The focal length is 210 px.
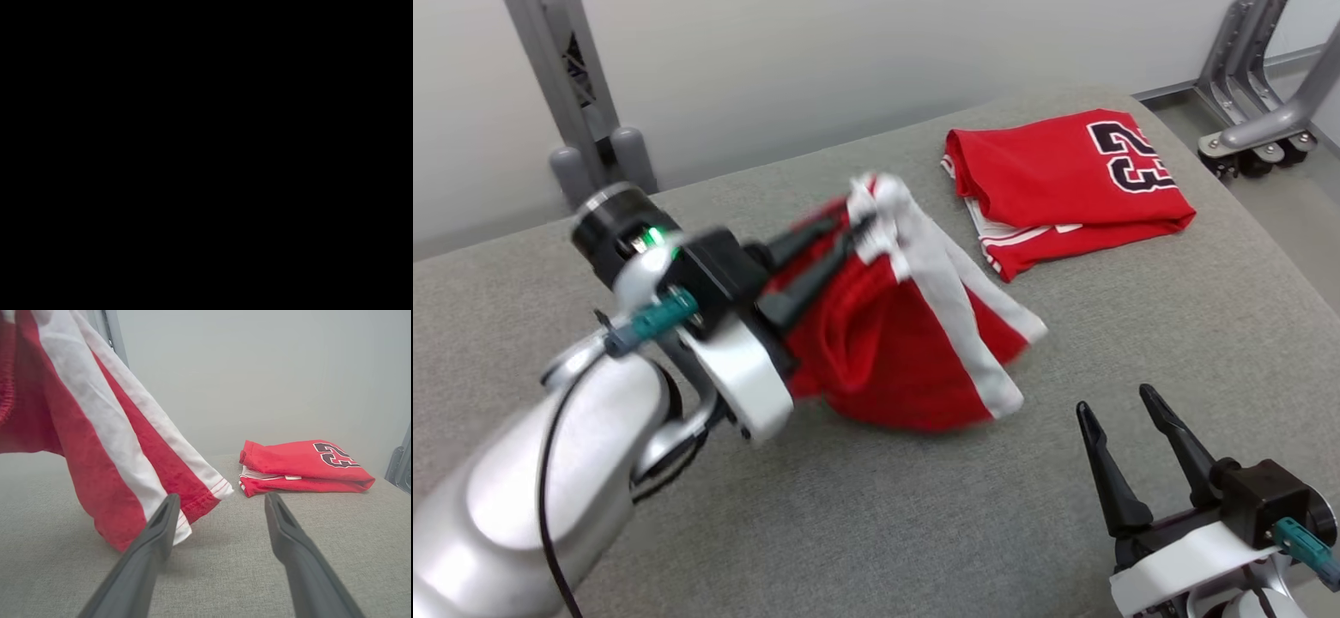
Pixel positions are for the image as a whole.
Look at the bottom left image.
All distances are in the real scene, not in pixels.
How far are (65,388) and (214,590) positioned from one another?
0.20 metres

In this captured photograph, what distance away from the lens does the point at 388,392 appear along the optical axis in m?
0.66

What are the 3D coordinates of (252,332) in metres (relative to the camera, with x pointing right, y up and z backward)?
(0.135, 0.375, -0.622)

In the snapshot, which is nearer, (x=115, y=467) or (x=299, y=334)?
(x=115, y=467)

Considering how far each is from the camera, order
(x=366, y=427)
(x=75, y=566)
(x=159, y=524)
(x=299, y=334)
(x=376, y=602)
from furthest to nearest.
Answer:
(x=366, y=427), (x=299, y=334), (x=75, y=566), (x=376, y=602), (x=159, y=524)

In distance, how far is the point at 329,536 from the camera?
9.06 inches

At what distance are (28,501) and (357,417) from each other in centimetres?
91.5

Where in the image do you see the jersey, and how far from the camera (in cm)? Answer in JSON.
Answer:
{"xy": [301, 460], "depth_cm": 34.3}

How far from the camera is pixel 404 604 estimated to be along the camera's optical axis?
0.15 m

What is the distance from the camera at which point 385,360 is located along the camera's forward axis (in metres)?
0.62

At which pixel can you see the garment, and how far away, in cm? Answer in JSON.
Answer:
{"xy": [96, 451], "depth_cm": 17.1}

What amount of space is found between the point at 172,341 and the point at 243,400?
0.895 feet

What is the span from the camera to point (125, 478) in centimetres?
17.4

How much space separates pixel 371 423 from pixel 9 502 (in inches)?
39.21

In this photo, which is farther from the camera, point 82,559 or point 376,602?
point 82,559

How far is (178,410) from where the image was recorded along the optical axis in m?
0.73

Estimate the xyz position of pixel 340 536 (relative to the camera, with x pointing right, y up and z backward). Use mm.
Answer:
(157, -84, -229)

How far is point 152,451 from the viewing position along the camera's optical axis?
191 millimetres

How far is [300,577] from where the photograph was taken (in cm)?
6.3
